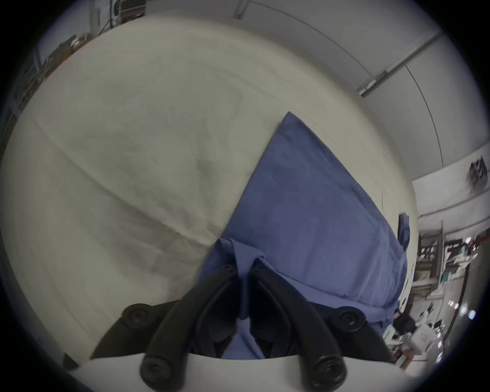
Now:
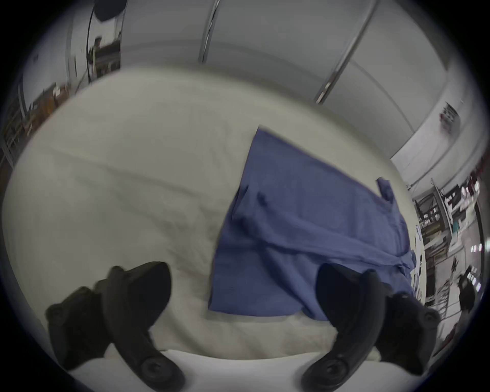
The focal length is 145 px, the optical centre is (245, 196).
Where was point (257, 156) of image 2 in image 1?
[275, 157]
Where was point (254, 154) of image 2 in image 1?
[271, 152]
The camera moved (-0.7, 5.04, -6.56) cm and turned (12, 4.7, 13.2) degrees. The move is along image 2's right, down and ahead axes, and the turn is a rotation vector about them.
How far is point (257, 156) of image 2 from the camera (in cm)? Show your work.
Same point in image 1: (275, 157)
Lens distortion: small
With the camera's turn undone = (275, 157) rotated by (-12, -4.7, -13.2) degrees = (256, 184)
Shift in y = 184 - 156 = 28 px
Pixels from centre = 184 - 196 = -12 px
Depth = (focal length * move down - pixels from centre * move ahead) / shift = (145 * 5.04 - (-12) * (-6.56)) / 28 = (730.8 - 78.72) / 28 = 652.08 / 28 = 23.3 cm
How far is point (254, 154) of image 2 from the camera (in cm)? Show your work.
Same point in image 1: (271, 152)
Lens distortion: small
With the camera's turn undone = (271, 152) rotated by (-12, -4.7, -13.2) degrees = (251, 180)
Shift in y = 180 - 154 = 26 px
Pixels from centre = 180 - 196 = -16 px
Depth = (focal length * move down - pixels from centre * move ahead) / shift = (145 * 5.04 - (-16) * (-6.56)) / 26 = (730.8 - 104.96) / 26 = 625.84 / 26 = 24.1 cm
